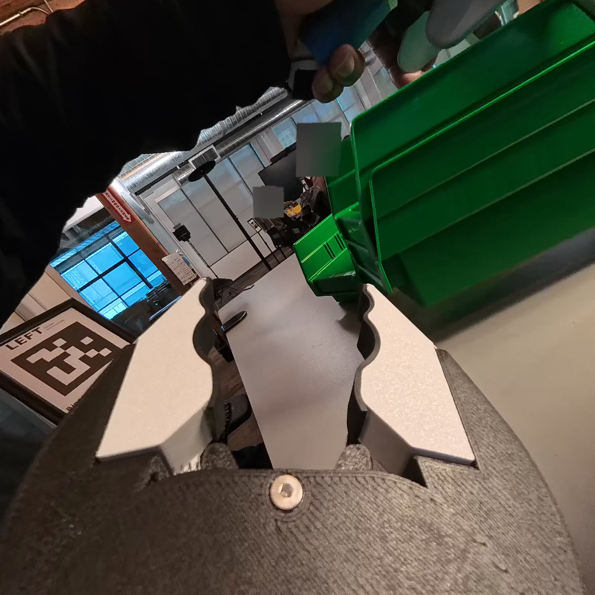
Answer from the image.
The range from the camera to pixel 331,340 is 31.4 cm.
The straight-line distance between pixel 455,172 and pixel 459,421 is 15.1 cm.
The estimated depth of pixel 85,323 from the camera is 68.3 cm.
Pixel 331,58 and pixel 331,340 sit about 24.3 cm from each other.
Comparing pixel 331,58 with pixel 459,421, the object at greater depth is pixel 331,58.
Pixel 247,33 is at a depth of 17.1 cm.
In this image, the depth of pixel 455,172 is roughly 16.5 cm.
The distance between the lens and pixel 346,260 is 39.0 cm.
